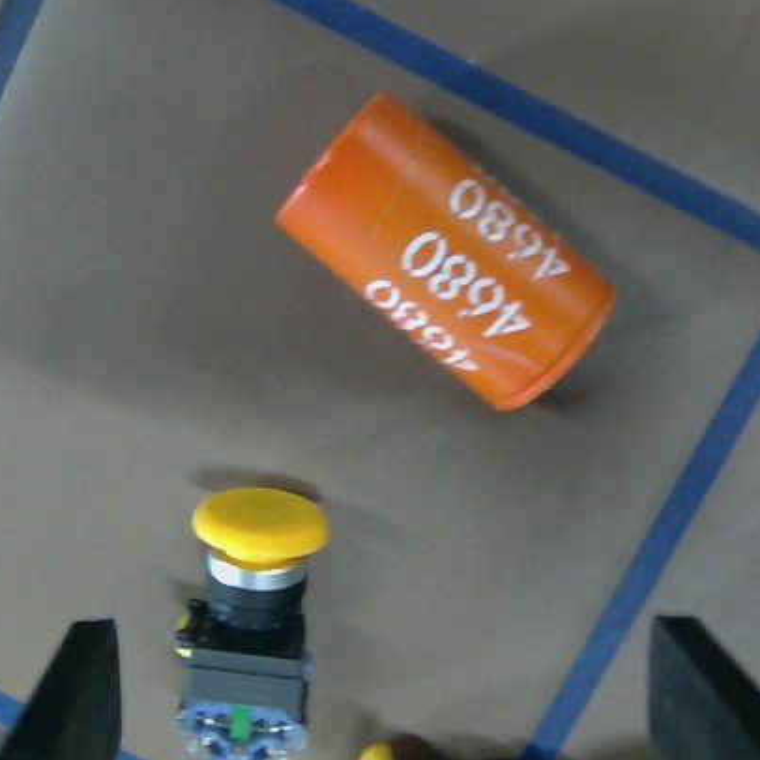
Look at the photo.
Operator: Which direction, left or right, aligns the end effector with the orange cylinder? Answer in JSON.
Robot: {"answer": "right"}
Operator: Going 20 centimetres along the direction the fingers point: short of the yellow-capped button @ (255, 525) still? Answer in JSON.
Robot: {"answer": false}
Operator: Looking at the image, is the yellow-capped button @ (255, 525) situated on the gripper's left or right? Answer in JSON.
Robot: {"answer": "left"}
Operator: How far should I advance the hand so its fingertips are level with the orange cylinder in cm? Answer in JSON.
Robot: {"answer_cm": 5.6}
